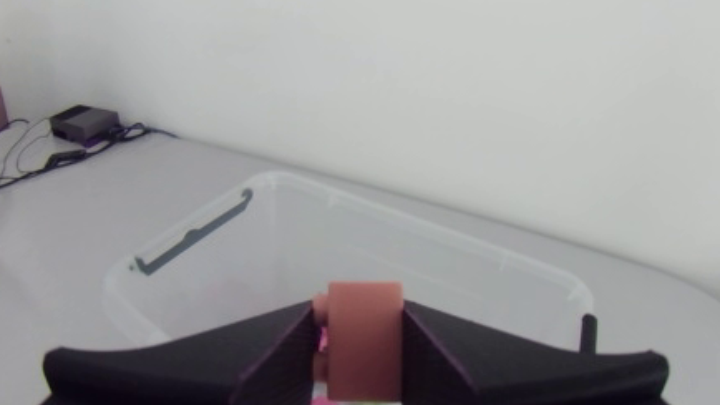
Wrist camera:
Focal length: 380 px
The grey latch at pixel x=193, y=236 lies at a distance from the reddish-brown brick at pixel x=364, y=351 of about 0.215 m.
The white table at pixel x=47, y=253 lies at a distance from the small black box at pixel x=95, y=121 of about 0.454 m.
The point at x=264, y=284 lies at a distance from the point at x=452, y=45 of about 0.417 m.
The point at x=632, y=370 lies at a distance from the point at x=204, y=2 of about 0.789 m.
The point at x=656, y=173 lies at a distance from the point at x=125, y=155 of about 1.027 m.
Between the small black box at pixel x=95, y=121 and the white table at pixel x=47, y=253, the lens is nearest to the white table.
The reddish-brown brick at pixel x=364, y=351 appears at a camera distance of 0.092 m.
